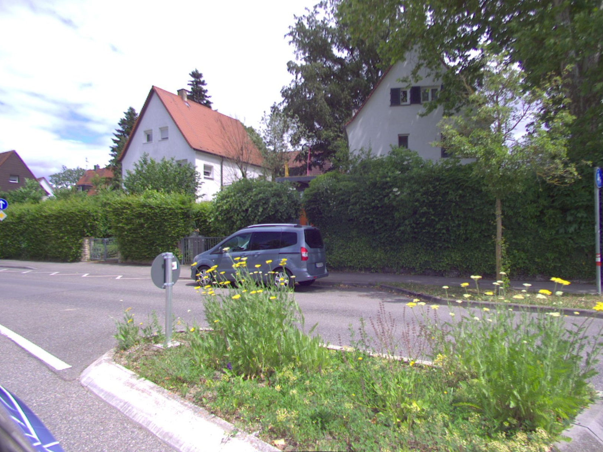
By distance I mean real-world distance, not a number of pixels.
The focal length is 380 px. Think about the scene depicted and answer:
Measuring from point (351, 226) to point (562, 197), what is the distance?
20.0 ft

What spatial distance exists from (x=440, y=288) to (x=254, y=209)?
24.0ft

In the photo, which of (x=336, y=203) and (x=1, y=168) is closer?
(x=336, y=203)

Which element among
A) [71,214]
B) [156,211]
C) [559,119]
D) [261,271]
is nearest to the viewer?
[559,119]

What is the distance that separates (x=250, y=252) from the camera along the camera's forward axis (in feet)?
33.6

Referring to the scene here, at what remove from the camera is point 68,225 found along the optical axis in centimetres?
2015

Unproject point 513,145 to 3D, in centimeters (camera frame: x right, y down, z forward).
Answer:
(458, -168, 790)

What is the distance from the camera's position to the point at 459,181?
11.0 m

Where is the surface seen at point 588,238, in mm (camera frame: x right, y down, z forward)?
(7498, 326, 9487)

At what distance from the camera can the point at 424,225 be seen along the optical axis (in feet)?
37.7

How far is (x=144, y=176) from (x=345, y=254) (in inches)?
615

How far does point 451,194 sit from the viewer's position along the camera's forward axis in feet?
38.3

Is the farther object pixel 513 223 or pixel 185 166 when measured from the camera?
pixel 185 166

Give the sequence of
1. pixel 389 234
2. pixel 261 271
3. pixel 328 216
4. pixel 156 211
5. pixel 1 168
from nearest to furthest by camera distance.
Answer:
pixel 261 271
pixel 389 234
pixel 328 216
pixel 156 211
pixel 1 168

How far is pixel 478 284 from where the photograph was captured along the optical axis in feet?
31.9

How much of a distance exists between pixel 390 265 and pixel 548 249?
4.48 m

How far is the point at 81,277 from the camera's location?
1487 cm

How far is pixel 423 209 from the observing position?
11304mm

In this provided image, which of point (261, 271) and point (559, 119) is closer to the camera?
point (559, 119)

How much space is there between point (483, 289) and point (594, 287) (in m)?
2.90

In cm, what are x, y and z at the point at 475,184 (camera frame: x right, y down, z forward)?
(503, -118, 1065)

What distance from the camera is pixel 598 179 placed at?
9297mm

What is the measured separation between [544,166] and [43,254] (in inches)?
941
